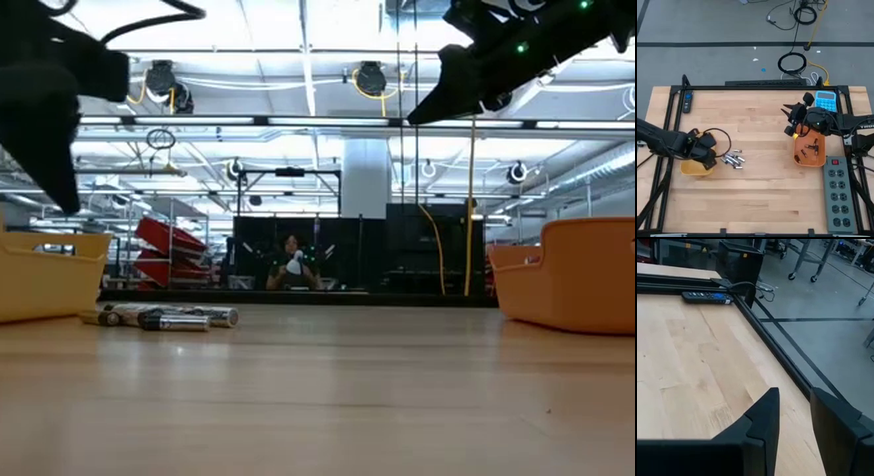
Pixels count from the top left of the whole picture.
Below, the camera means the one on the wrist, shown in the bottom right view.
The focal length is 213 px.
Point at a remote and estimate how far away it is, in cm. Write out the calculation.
Position in the image: (705, 297)
Edge pixels: (682, 297), (732, 298)
Apparent size = √((732 − 682)² + (298 − 297)²) = 50 px
True size ≈ 13.5 cm
Depth = focal length × true size / apparent size = 213 × 13.5 / 50 = 57.5 cm
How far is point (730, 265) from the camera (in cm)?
227.8
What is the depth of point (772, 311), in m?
2.607
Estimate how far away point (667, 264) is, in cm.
197.7
